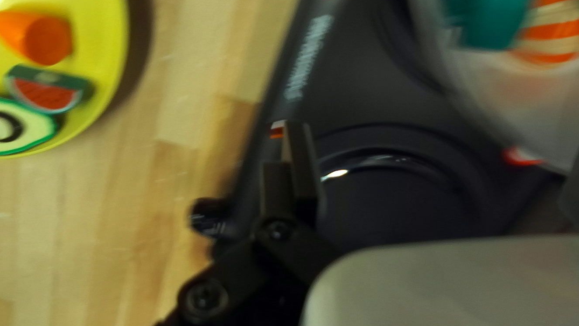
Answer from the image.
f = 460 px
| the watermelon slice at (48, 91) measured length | 54 mm |
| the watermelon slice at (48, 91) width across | 30 mm |
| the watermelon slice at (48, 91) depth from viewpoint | 326 mm |
